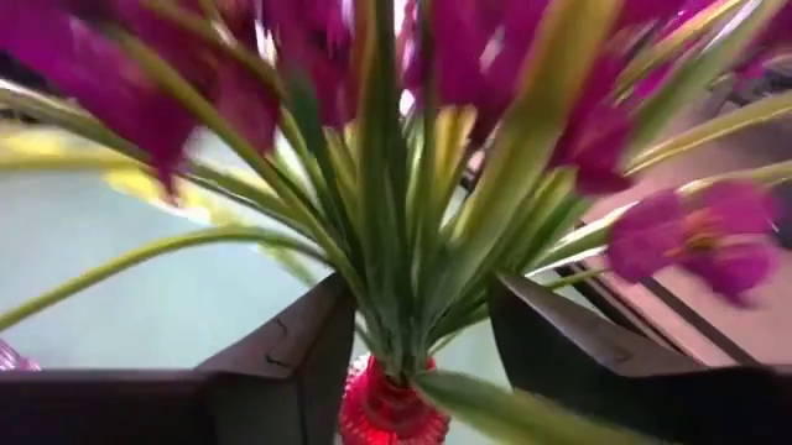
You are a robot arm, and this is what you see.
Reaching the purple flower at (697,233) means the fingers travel 2.5 inches right, 0.7 inches up and 0.2 inches back.
